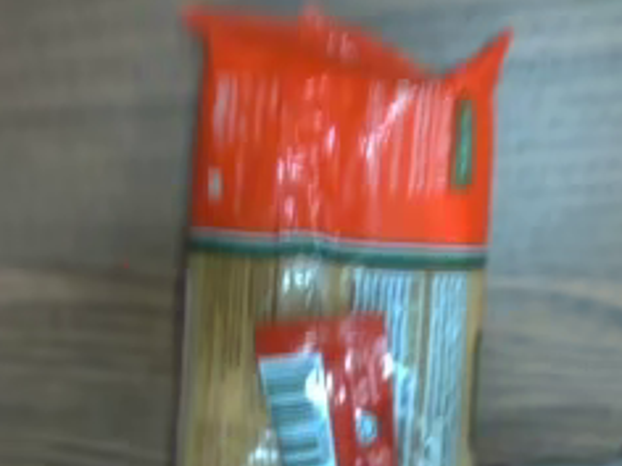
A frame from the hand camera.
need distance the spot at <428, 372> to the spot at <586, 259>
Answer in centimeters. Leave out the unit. 6.8
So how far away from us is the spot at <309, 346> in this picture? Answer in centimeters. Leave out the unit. 22.5
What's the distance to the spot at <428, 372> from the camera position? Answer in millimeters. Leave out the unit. 231
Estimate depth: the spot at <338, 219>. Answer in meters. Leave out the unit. 0.227
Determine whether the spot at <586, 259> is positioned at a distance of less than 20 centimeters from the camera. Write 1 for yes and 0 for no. 0
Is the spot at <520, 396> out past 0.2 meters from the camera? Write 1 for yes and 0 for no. 1
